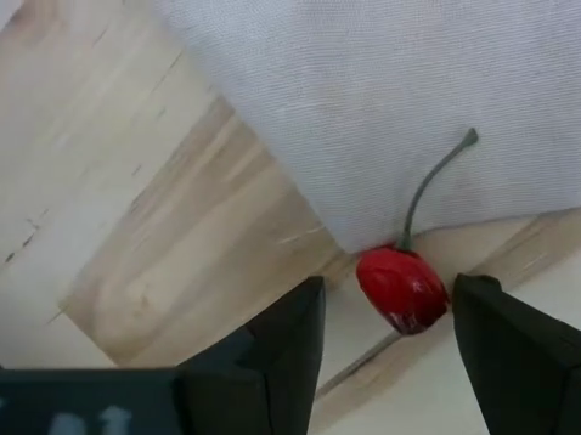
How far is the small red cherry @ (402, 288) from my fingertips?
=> Close to 0.016 m.
